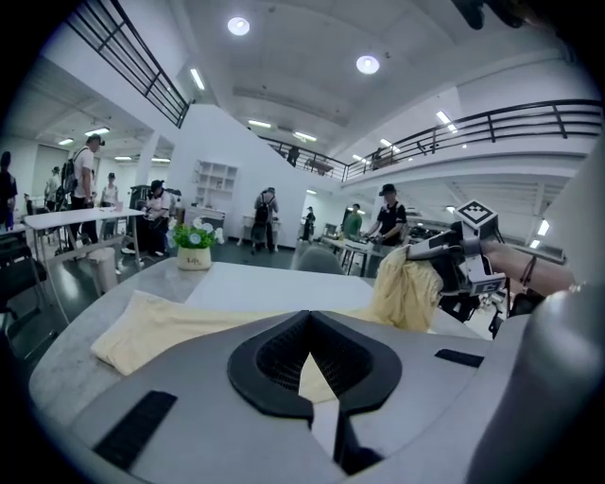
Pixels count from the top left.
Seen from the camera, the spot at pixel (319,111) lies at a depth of 515 cm.
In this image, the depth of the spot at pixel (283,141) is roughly 711 cm.
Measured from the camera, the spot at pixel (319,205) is 667 cm away.
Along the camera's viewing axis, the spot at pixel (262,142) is 330 cm out.
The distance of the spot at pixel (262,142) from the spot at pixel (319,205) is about 395 cm.
